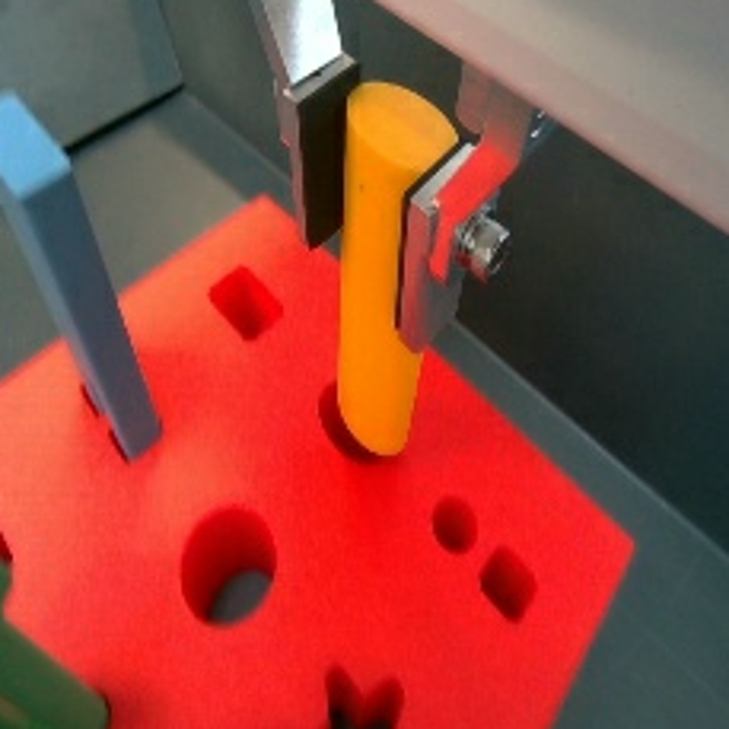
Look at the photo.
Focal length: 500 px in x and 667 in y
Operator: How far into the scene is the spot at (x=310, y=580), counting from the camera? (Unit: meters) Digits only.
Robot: 0.184
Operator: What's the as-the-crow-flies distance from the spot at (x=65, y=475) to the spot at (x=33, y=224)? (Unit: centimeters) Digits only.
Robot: 9.6
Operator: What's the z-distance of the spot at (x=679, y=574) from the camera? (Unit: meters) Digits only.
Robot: 0.246
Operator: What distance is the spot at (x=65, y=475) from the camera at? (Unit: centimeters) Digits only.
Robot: 19.6
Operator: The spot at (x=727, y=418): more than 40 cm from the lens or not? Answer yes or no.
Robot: No.
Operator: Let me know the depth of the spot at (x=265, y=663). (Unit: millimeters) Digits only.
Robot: 169
